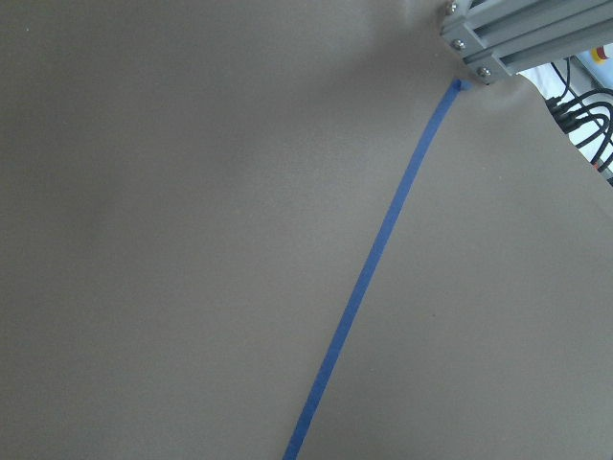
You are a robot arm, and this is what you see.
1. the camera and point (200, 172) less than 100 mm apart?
no
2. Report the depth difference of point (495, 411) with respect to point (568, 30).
100 mm
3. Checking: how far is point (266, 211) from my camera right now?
277 mm
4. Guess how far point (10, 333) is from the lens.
214 mm
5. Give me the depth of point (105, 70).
231 mm
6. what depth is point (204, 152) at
258 mm
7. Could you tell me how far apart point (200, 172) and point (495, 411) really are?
321 mm
